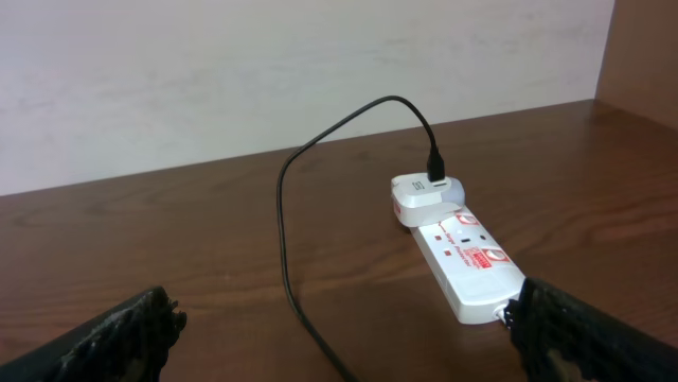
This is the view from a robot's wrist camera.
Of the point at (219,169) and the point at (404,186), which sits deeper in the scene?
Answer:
point at (219,169)
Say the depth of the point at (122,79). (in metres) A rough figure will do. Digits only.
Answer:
0.53
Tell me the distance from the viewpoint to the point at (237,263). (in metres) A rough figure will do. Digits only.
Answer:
0.36
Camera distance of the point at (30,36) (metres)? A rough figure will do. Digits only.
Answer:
0.49
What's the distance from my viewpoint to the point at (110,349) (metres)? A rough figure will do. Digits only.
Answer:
0.07
